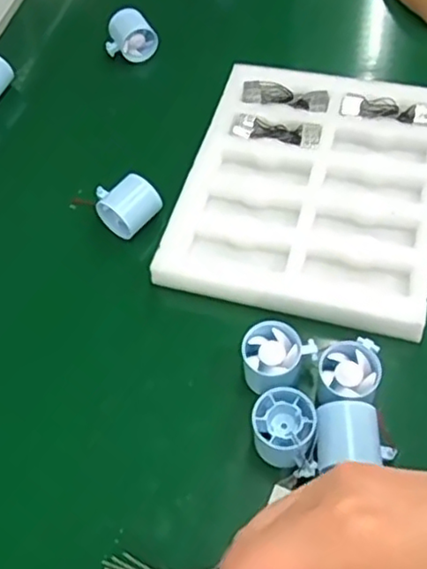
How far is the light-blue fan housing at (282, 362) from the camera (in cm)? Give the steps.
Endpoints: (241, 351), (317, 351)
Physical size ~ 7.2 cm
Size in pixels = 317 - 241 = 76 px
Focal length ~ 660 px
Distance from the camera = focal length * physical size / size in pixels = 660 * 7.2 / 76 = 62.5 cm
